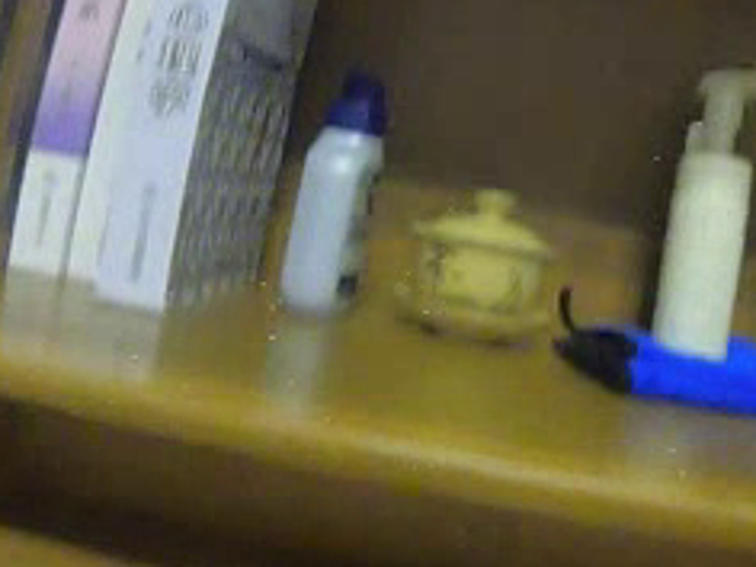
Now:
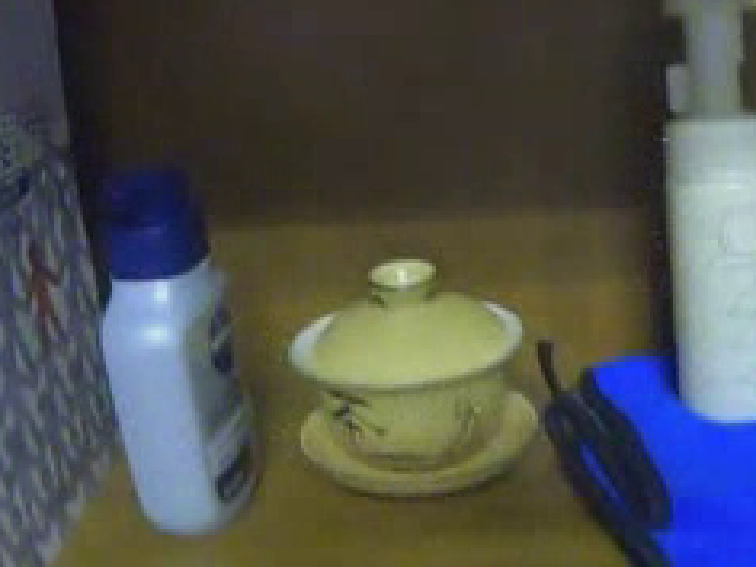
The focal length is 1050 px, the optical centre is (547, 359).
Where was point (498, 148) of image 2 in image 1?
[564, 167]
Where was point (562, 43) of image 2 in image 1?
[626, 109]
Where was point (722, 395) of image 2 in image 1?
[680, 336]
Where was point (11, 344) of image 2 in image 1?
[242, 149]
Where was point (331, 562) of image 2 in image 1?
[395, 342]
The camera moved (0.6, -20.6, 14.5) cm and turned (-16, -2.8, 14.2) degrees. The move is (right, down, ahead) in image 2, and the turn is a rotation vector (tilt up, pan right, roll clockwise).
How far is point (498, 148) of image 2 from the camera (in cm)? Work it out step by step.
Match in image 1: (564, 167)
Lens distortion: too large to triangulate
Depth: about 43.2 cm
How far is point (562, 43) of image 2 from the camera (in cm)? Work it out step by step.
Match in image 1: (626, 109)
Lens distortion: too large to triangulate
Depth: about 41.5 cm
